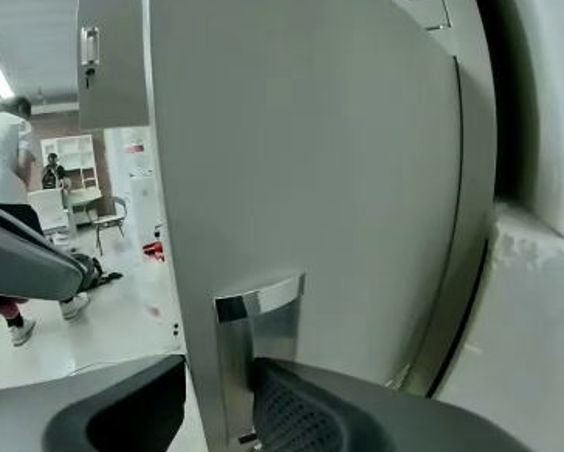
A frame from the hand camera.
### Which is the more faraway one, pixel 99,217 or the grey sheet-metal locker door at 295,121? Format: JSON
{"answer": "pixel 99,217"}

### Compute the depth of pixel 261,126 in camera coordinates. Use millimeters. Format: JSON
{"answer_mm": 91}

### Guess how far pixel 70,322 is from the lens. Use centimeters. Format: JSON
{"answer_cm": 102.5}

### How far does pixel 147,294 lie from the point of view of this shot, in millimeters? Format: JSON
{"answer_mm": 911}

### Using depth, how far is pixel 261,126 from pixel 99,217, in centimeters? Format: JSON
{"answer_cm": 339.3}

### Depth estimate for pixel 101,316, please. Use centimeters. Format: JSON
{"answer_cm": 114.1}

